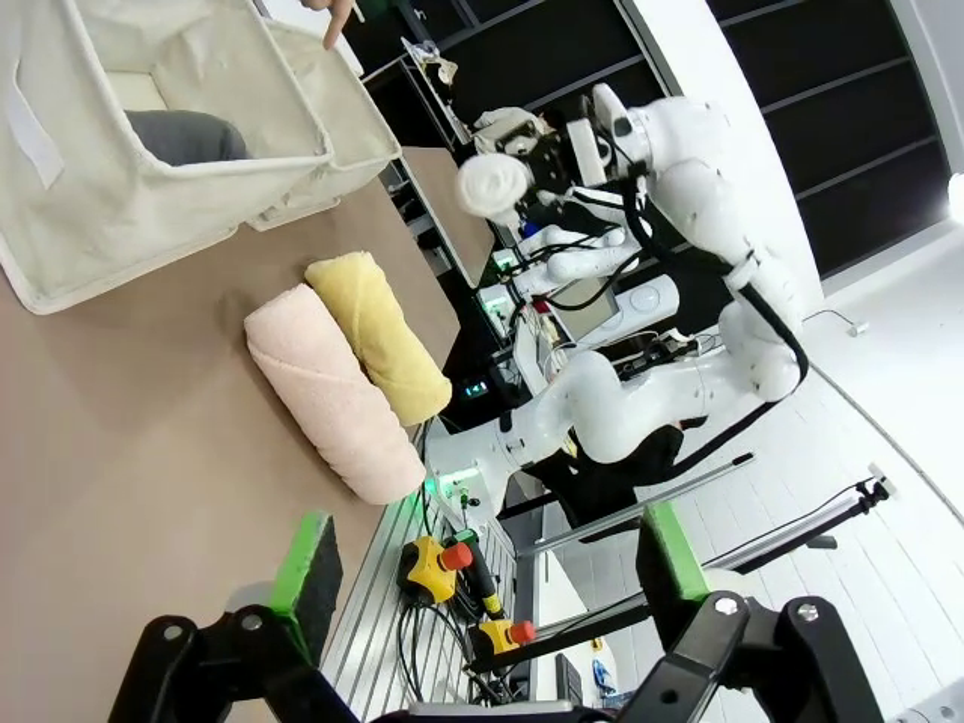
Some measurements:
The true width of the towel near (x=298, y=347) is 72 mm.
